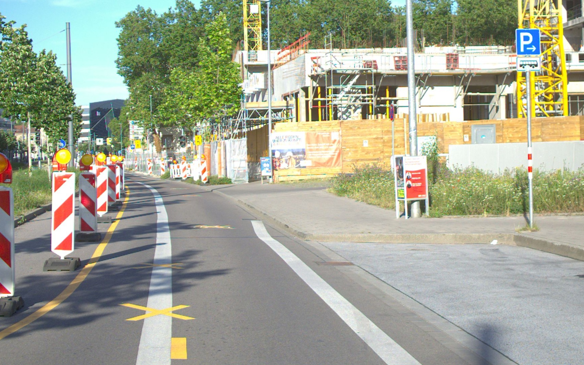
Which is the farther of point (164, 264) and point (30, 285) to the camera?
point (164, 264)

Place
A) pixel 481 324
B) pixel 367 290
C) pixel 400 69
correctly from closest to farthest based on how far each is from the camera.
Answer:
pixel 481 324 → pixel 367 290 → pixel 400 69

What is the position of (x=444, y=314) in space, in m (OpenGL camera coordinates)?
(1.46, -1.25, -11.03)

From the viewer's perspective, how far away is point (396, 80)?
238 feet

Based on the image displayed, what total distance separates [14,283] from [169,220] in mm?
15108

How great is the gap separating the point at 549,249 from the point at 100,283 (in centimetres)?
678

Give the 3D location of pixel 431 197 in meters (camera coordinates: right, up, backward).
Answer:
(2.83, -0.29, -23.49)

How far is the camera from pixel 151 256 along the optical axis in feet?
55.4

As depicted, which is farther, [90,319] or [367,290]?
[367,290]

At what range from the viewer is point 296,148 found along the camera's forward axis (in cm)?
5415

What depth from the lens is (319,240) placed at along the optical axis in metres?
20.0

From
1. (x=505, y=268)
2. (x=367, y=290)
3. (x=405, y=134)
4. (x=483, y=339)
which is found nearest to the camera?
(x=483, y=339)

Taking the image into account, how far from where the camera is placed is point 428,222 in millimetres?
21556

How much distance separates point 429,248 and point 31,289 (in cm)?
713

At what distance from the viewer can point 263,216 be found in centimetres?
2828

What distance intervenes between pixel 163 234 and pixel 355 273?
7.67 metres

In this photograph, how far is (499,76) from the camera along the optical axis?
7483 centimetres

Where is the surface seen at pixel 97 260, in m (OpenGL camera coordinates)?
(-2.69, -1.08, -15.97)

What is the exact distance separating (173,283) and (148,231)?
29.6 feet

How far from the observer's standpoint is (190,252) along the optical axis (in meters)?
17.6

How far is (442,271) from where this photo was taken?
48.0 ft

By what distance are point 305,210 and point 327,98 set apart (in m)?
43.8
